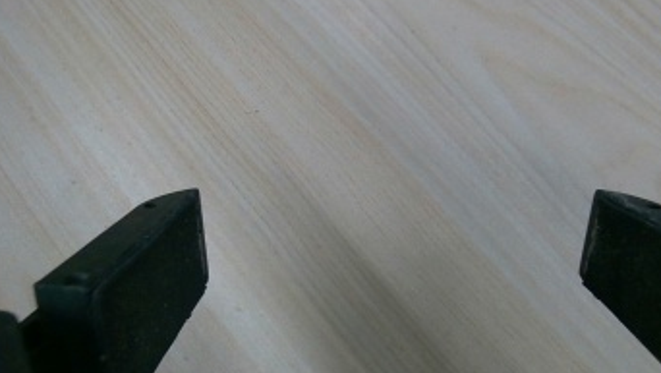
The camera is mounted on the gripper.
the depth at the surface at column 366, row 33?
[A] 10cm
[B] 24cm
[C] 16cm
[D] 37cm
[C] 16cm

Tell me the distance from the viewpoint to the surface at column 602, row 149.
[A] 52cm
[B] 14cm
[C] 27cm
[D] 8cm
[B] 14cm

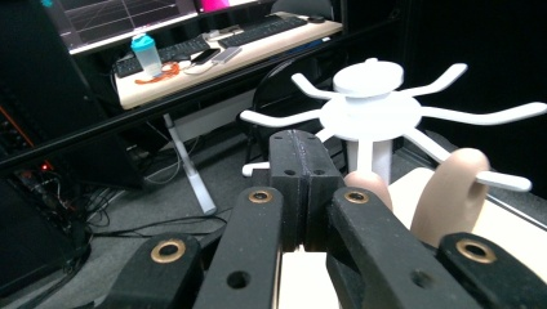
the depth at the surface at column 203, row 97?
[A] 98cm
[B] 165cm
[A] 98cm

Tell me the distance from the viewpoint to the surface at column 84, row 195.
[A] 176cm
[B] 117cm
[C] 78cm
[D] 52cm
[A] 176cm

